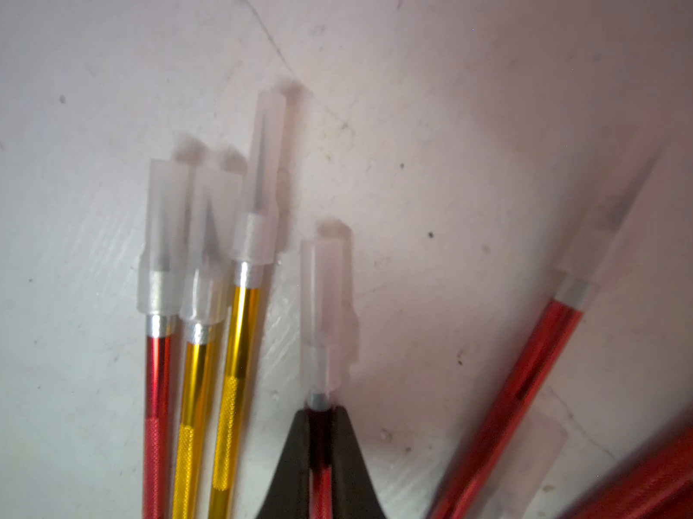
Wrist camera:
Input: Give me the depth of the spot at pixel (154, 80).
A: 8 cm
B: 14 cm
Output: A
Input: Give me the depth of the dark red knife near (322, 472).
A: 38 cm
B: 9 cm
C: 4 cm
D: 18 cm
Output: B
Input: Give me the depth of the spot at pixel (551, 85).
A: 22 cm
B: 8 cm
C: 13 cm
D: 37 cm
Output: B
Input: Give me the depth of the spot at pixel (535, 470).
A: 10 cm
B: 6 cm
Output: A
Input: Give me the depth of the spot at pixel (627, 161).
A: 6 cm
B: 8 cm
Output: B
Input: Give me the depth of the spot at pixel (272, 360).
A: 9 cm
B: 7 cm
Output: A
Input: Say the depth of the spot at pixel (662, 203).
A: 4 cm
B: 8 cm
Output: B
